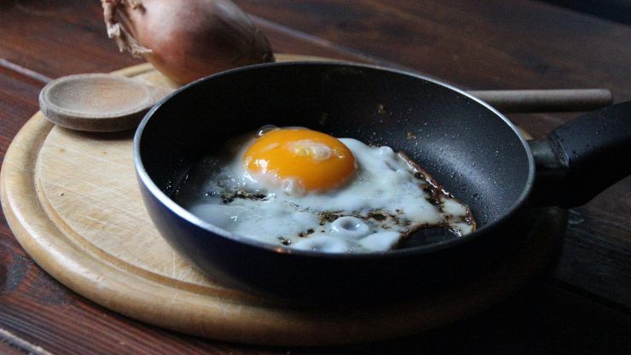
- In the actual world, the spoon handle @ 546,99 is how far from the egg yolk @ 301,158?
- Measured point to point, the spoon handle @ 546,99 and the egg yolk @ 301,158 are 12.3 centimeters apart.
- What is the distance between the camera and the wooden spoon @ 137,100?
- In camera coordinates, the wooden spoon @ 137,100 has a depth of 48.9 centimeters.
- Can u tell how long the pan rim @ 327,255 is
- The object referred to as the pan rim @ 327,255 is roughly 13.9 centimeters long.
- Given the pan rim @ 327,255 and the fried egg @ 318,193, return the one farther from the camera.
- Of the pan rim @ 327,255 and the fried egg @ 318,193, the one farther from the camera is the fried egg.
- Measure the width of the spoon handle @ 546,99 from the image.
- To grasp the spoon handle @ 546,99, the gripper must open about 1.0 centimeters.
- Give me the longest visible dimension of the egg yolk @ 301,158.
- The physical length of the egg yolk @ 301,158 comes to roughly 4.7 centimeters.
